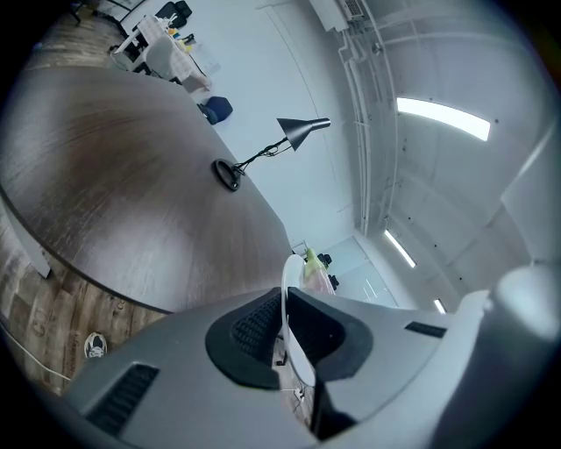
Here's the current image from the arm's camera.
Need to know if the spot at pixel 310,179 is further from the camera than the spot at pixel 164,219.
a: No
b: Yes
b
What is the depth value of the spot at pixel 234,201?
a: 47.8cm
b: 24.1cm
a
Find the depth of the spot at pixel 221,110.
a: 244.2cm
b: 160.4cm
b
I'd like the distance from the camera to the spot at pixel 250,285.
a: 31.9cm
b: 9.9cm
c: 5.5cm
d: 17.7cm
a
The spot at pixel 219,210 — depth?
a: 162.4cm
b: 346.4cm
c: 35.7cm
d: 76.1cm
c
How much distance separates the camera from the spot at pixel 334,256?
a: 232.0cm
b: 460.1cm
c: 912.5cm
b
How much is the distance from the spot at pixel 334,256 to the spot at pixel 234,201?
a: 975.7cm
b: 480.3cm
b
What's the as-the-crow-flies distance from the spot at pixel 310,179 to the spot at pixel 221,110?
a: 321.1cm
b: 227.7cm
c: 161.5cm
b
